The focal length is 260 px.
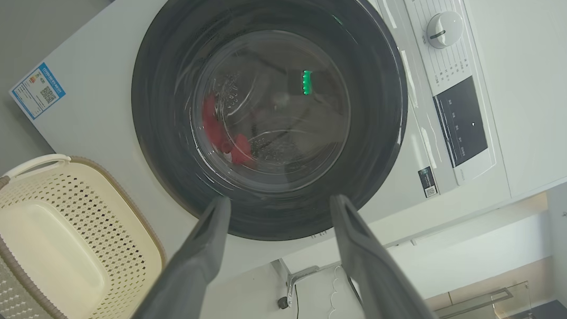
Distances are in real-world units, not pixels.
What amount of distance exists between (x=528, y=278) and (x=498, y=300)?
38.9cm

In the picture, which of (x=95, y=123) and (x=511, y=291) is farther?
(x=511, y=291)

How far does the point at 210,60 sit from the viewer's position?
45.8 centimetres

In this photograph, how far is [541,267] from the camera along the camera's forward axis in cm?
257.1

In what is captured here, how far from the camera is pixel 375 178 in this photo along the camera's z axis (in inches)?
17.72

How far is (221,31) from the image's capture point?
0.421 metres

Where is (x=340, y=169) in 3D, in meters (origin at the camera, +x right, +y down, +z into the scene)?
(0.105, 0.019, 0.475)

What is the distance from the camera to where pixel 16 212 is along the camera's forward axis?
0.385m

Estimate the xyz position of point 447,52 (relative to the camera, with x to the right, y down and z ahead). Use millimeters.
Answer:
(251, -164, 406)

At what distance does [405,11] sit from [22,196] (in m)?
0.667

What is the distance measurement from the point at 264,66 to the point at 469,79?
1.106 feet

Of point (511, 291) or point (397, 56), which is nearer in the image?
point (397, 56)

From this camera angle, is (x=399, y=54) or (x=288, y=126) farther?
(x=288, y=126)

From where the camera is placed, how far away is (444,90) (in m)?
0.421

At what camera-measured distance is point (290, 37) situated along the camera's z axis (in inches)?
17.23

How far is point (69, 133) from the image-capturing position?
1.549 feet

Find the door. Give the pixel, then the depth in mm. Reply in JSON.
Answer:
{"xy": [164, 131], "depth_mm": 446}

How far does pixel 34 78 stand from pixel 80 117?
0.100 m
